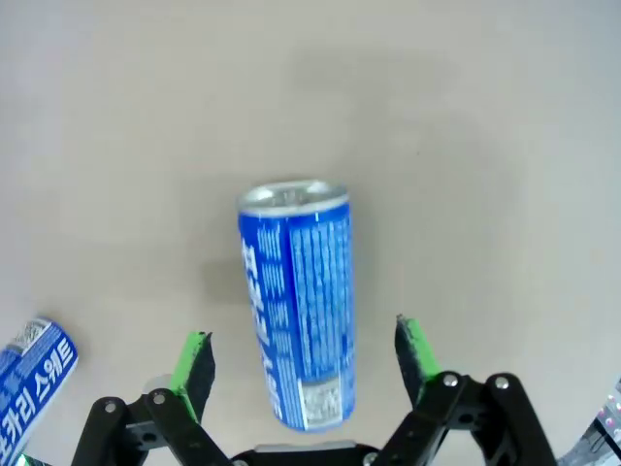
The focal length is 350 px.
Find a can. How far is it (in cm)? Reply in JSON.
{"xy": [294, 222], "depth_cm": 14.0}
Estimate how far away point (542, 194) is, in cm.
19.3
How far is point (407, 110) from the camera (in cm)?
17.4
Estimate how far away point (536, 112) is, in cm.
17.4
